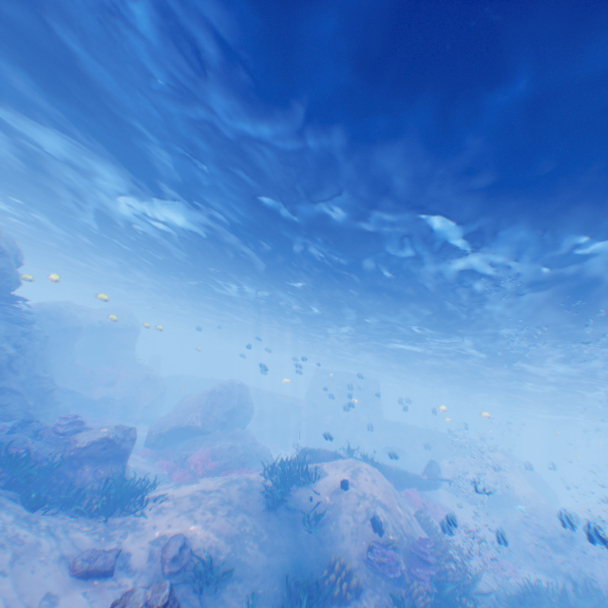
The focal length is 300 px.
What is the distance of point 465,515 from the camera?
21.5 metres

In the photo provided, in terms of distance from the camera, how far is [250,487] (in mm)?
12531

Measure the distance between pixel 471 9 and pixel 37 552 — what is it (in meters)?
14.9

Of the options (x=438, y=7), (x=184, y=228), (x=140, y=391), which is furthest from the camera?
(x=140, y=391)

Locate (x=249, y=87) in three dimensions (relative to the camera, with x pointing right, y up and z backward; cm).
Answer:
(-137, 542, -762)

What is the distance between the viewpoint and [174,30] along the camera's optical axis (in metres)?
6.79

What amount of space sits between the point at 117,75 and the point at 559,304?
18.5 meters

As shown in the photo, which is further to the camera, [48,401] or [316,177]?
[48,401]

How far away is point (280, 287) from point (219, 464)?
11513 millimetres

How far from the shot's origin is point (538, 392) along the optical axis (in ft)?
104

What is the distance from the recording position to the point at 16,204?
1930cm

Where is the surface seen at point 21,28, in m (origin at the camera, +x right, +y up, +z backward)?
(-7.14, 6.97, -7.68)

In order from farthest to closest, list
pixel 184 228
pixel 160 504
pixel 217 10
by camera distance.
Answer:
pixel 184 228
pixel 160 504
pixel 217 10

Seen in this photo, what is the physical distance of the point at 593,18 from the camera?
194 inches

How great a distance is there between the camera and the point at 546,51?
5469 mm

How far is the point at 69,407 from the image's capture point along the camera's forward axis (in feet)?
63.9

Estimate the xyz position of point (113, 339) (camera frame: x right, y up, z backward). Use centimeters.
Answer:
(-1972, -369, -3147)

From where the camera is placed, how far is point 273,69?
7.04 m

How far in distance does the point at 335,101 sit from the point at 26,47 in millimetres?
8538

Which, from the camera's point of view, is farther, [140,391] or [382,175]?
[140,391]

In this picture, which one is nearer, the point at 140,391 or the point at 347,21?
the point at 347,21

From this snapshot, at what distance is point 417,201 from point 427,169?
1.40 metres

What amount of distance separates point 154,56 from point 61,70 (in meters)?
3.42
